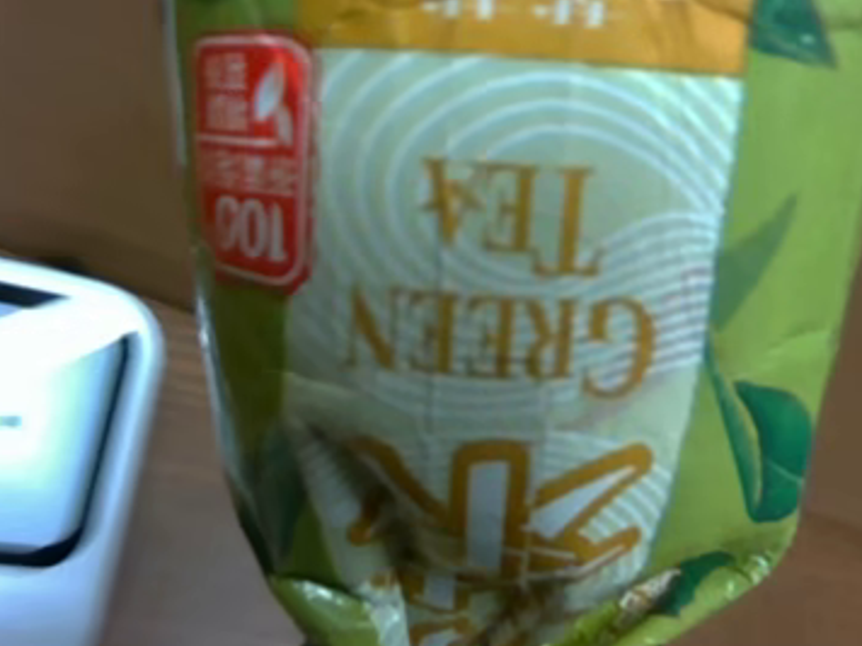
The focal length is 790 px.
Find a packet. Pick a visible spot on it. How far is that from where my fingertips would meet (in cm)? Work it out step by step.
Where the fingertips would meet: at (477, 589), depth ≈ 9.5 cm
Packet: at (526, 209), depth ≈ 5.6 cm
Ahead = object depth − fingertip depth = 5.6 − 9.5 = -3.9 cm
Right of the fingertips ≈ 0.4 cm
Down from the fingertips ≈ -4.1 cm
Straight-line distance = √(ahead² + right² + down²) = √((-3.9)² + 0.4² + (-4.1)²) = 5.7 cm
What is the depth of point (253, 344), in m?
0.065
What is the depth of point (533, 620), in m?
0.066
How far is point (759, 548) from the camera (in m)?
0.073
